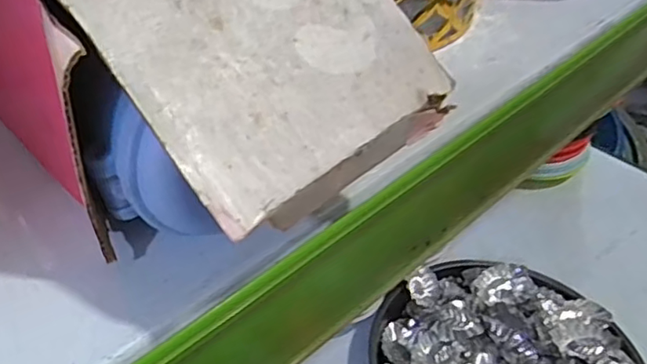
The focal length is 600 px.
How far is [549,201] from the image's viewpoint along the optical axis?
71.2cm

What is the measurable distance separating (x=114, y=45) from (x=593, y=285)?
0.627 meters

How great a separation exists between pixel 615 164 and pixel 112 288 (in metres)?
0.728

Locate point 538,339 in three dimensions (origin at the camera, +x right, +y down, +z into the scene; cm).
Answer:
(17.0, 12.8, 52.0)

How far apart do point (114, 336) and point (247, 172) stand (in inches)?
2.30

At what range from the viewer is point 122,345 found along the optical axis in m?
0.144

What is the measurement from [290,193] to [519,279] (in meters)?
0.502

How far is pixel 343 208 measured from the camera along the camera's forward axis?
0.186 metres

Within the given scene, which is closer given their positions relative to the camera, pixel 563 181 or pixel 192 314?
pixel 192 314

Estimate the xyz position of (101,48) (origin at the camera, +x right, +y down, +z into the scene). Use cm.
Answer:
(-4.6, -2.8, 11.7)

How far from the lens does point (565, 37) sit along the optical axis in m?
0.267

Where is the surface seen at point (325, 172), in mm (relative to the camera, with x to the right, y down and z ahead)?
(0, -2, 135)

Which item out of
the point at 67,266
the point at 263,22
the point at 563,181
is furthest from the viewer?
the point at 563,181

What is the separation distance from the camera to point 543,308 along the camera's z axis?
0.556 m

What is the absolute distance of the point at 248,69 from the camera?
0.433 feet

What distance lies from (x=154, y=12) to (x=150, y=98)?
2.1cm

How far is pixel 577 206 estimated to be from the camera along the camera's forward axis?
28.03 inches

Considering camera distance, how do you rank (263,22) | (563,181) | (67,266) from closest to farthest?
(263,22), (67,266), (563,181)

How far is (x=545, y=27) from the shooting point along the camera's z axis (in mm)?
273

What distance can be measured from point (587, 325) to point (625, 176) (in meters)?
0.286

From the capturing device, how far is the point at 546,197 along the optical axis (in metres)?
0.716
